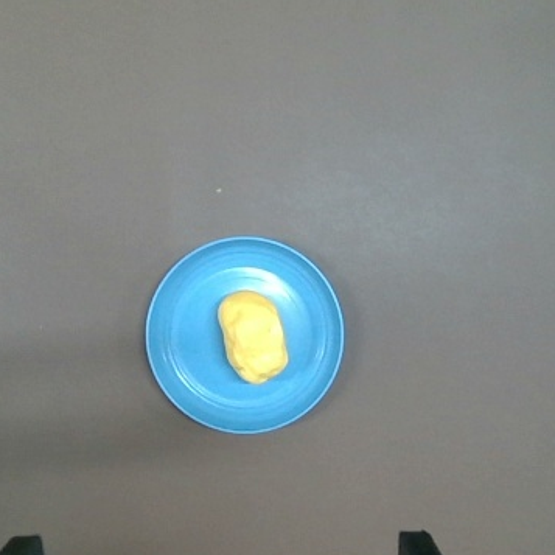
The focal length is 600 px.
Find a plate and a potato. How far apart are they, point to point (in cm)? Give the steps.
Plate: pixel (305, 392), depth ≈ 62.0 cm
Potato: pixel (252, 336), depth ≈ 57.3 cm
Difference in the image plane ≈ 7.9 cm
Depth difference = 62.0 - 57.3 = 4.7 cm
Total distance = sqrt(difference in the image plane^2 + depth difference^2) = sqrt(7.9^2 + 4.7^2) = 9.2 cm
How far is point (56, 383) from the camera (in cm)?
63.6
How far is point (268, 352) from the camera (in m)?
0.576
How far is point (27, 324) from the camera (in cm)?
63.0
